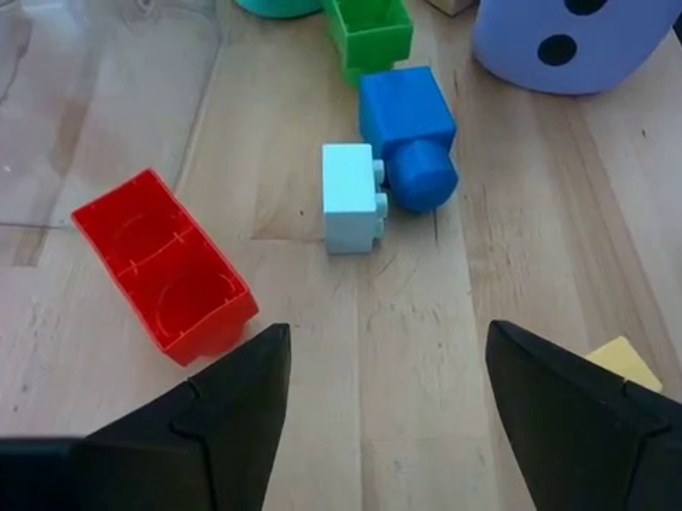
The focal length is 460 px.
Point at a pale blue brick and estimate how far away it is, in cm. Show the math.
Location: (350, 198)
Edge pixels: (353, 144), (356, 254)
Span in the image = sqrt((356 - 353)**2 + (254 - 144)**2) = 110 px
Physical span ~ 4.3 cm
Depth = focal length * physical span / span in the image = 460 * 4.3 / 110 = 18.0 cm
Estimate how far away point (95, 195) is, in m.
0.202
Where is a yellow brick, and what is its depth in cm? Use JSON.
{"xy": [625, 361], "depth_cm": 14.1}
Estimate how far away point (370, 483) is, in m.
0.152
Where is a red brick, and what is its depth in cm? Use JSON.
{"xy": [165, 266], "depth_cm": 15.2}
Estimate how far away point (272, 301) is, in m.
0.181
